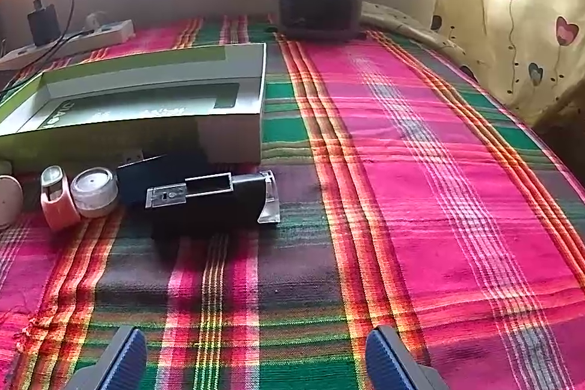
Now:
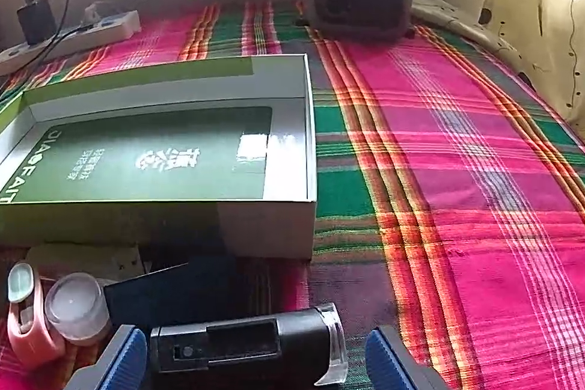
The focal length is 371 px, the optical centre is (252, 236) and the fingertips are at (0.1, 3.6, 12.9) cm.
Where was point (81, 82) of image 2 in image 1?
[90, 65]
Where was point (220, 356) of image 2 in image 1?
[194, 193]
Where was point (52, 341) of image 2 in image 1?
[74, 207]
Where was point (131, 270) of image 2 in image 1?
[136, 159]
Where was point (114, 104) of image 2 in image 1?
[116, 84]
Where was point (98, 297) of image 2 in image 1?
[111, 178]
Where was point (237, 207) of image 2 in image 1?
[208, 120]
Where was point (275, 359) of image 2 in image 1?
[229, 193]
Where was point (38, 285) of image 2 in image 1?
[65, 177]
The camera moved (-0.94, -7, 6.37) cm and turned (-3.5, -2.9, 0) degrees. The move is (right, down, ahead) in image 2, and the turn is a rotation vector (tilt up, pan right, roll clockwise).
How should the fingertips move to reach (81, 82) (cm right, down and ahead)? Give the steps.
Same point in image 1: (90, 65)
Lens distortion: too large to triangulate
Depth ≈ 25.4 cm
Right of the camera ≈ -13.6 cm
Down from the camera ≈ -12.2 cm
From the fingertips = (right, down, depth) - fingertips = (-13.6, -12.2, 25.4) - (0.1, 3.6, 12.9) = (-13.7, -15.8, 12.5) cm
Between the fingers? no
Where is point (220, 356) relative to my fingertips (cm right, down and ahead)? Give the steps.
Same point in image 1: (194, 193)
Lens distortion: small
With the camera's turn undone = (194, 193) rotated by (3.5, 2.9, 0) degrees = (213, 170)
Shift in y = 170 - 356 = -186 px
Pixels from centre = 170 - 236 = -66 px
Depth = (focal length × move down - pixels from centre × move ahead) / shift = (371 × (-7) - (-66) × 6.37) / (-186) = (-2597 - (-420.42)) / (-186) = -2176.58 / (-186) = 11.7 cm
Right of the camera = (x - centre x) × depth / focal length = (220 - 252) × 11.7 / 371 = -1.0 cm
Down from the camera = (y - centre y) × depth / focal length = (356 - 236) × 11.7 / 371 = 3.8 cm
From the fingertips = (right, down, depth) - fingertips = (-1.0, 3.8, 11.7) - (0.1, 3.6, 12.9) = (-1.1, 0.2, -1.2) cm
Between the fingers? yes
